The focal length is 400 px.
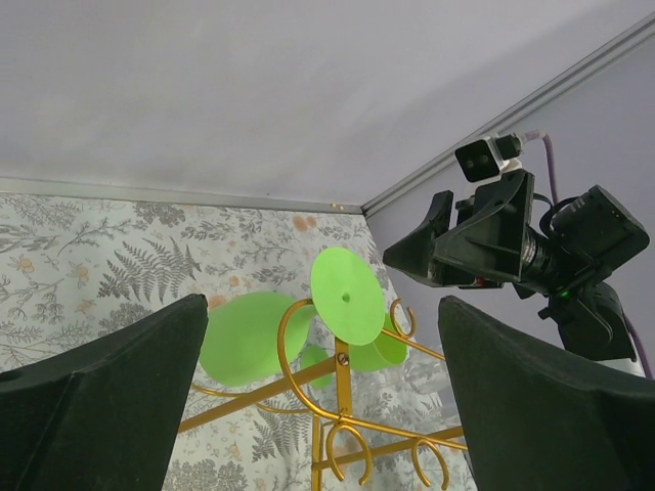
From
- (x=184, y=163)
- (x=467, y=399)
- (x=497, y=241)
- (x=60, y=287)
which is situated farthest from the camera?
(x=184, y=163)

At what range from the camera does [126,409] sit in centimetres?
9.0

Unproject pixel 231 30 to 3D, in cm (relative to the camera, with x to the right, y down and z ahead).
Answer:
(-10.2, -23.0, 41.0)

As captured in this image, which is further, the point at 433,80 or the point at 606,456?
the point at 433,80

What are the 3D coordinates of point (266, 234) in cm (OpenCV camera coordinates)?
(-12.0, -3.1, 75.7)

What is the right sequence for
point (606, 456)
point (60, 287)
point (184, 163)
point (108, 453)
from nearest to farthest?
point (606, 456)
point (108, 453)
point (60, 287)
point (184, 163)

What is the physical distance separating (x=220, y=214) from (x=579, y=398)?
0.679 m

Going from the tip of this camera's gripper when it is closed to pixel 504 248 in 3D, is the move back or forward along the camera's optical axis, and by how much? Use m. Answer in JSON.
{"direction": "forward", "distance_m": 0.175}

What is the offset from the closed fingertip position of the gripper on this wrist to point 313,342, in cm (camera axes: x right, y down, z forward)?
(-2.6, 14.6, 56.9)

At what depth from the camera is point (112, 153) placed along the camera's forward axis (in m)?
0.523

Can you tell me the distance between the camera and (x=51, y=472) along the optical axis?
6.9 centimetres

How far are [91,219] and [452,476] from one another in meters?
0.828

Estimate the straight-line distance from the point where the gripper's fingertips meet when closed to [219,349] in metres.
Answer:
0.228

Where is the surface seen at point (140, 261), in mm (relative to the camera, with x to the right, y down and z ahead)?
(-265, 15, 555)

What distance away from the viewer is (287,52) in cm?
46.7

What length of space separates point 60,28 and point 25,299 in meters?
0.285

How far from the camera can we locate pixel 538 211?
2.727 feet

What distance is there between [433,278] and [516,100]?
629 millimetres

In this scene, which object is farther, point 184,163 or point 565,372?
point 184,163

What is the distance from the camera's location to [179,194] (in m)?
0.656

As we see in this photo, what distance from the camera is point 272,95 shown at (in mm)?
529

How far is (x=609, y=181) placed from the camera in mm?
757

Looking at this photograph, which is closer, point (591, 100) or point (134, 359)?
point (134, 359)

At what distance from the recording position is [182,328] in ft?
0.407

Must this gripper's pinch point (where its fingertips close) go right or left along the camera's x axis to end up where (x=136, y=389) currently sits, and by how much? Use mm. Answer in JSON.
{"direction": "left", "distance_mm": 43}

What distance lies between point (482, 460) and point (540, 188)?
0.850m
